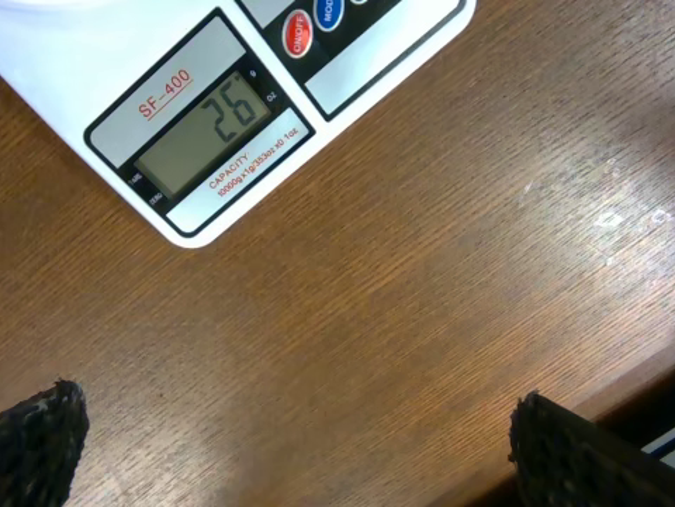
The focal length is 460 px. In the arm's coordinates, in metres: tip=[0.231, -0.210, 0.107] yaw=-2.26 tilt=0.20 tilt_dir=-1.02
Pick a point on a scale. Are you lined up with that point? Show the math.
Scale: pixel (196, 92)
Spot straight below the gripper: (288, 259)
Offset right in the image ≈ -0.034 m
Offset up in the image ≈ 0.070 m
Image right, in the arm's axes = (cos(yaw), sin(yaw)) = (cos(-2.26), sin(-2.26)) = (-0.636, -0.772)
Image up, in the arm's axes = (-sin(yaw), cos(yaw)) = (0.772, -0.636)
Move = offset right · image right + offset up · image up = -0.034 · (-0.636, -0.772) + 0.070 · (0.772, -0.636) = (0.076, -0.018) m
Goal = tip + move = (0.231, -0.210) + (0.076, -0.018) = (0.307, -0.228) m
Distance to move = √(0.076² + (-0.018)²) = 0.078 m
Lined up (within 0.02 m)? 0.078 ≥ 0.02, so no
